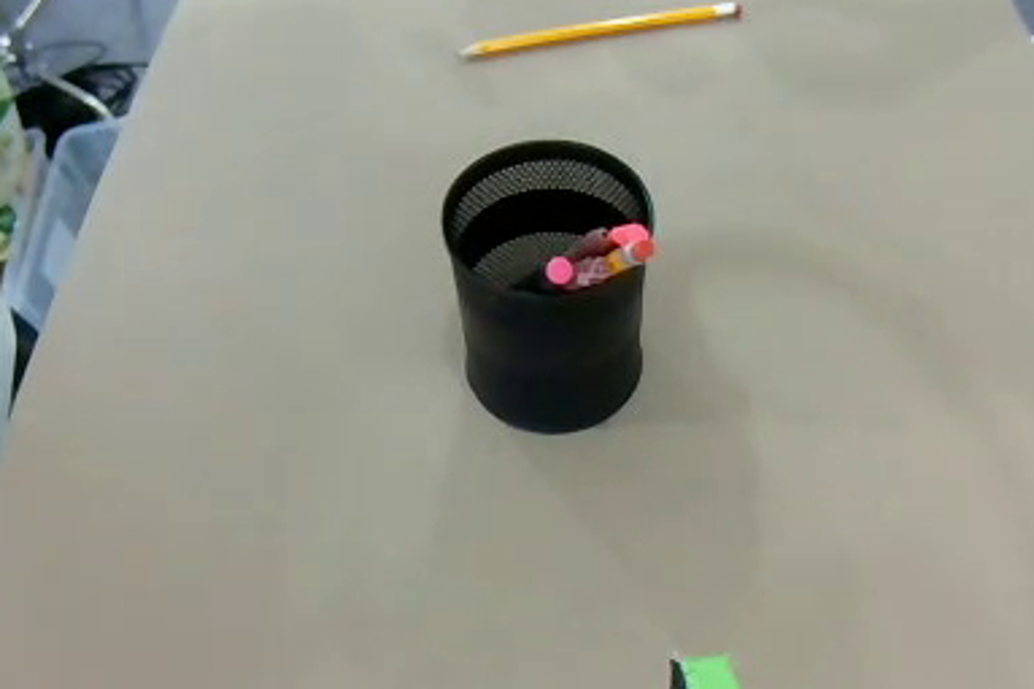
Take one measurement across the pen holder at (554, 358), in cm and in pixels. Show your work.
Real size ≈ 12.5 cm
Edge pixels: (548, 141), (548, 430)
Apparent size = 430 − 141 = 289 px
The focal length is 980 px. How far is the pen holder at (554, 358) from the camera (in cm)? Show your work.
Distance from the camera = focal length × real size ÷ apparent size = 980 × 12.5 ÷ 289 = 42.4 cm
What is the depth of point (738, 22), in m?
0.556
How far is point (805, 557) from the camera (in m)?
0.383
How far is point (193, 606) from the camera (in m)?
0.421
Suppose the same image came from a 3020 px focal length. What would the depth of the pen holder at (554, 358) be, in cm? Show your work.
Distance from the camera = focal length × real size ÷ apparent size = 3020 × 12.5 ÷ 289 = 130.6 cm
